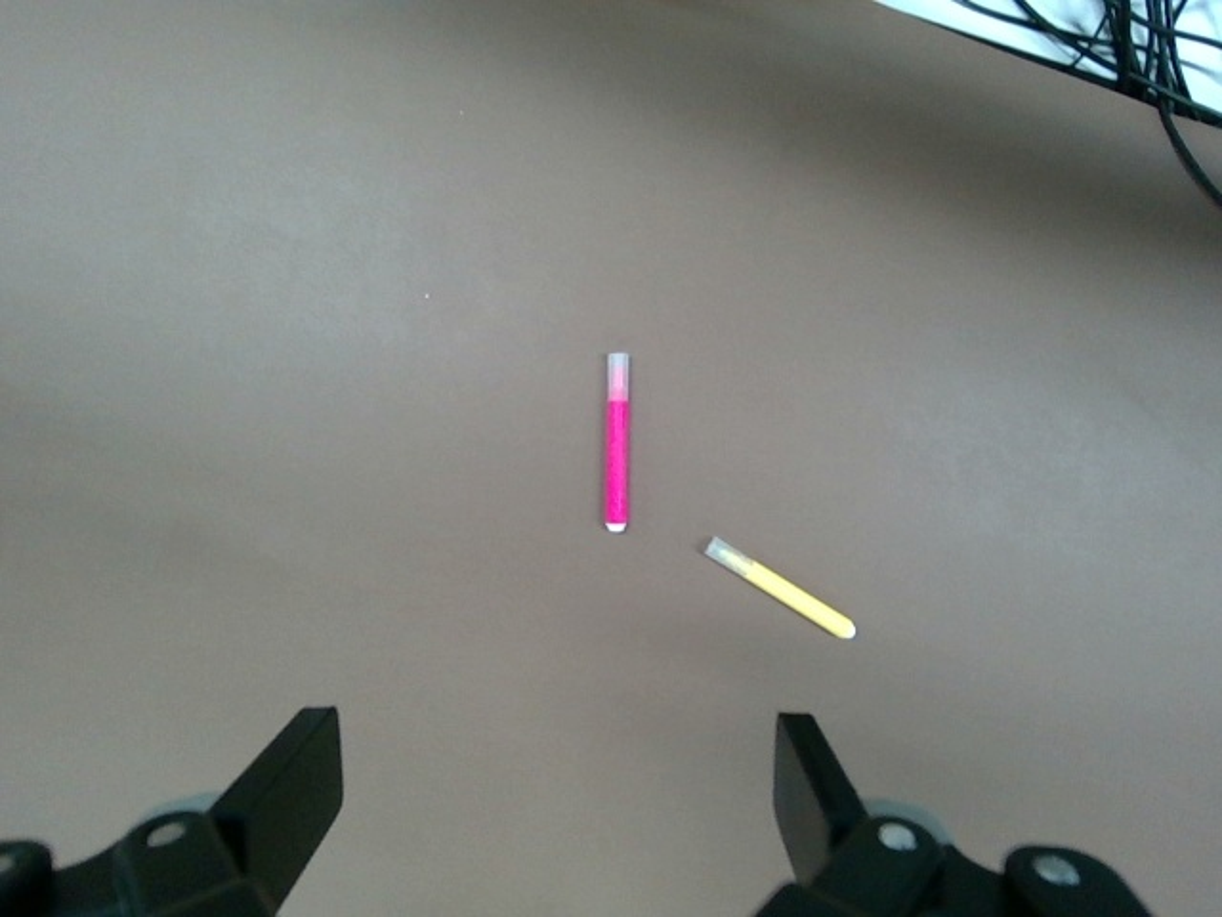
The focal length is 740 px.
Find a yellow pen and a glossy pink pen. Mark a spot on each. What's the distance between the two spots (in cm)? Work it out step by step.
Yellow pen: at (732, 558), depth ≈ 56.3 cm
Glossy pink pen: at (617, 362), depth ≈ 54.9 cm
Difference across the image ≈ 17.2 cm
Depth difference = 56.3 - 54.9 = 1.4 cm
Total distance = √(difference across the image² + depth difference²) = √(17.2² + 1.4²) = 17.3 cm
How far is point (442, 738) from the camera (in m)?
0.568
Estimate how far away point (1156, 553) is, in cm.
58.5
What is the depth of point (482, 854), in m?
0.575
